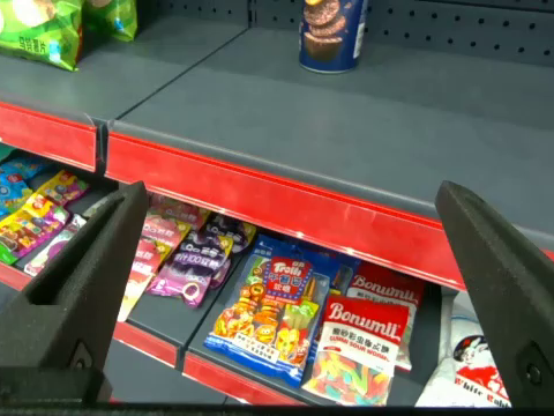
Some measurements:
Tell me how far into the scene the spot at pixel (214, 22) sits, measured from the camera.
roughly 53.1 centimeters
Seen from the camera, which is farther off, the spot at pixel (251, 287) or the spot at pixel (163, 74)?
the spot at pixel (251, 287)
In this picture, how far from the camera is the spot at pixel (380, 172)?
roughly 27.1 centimeters
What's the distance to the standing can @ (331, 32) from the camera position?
roughly 37.2 centimeters
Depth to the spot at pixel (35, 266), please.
roughly 70.0 centimeters
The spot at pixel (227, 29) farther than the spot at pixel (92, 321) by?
roughly 42.6 centimeters
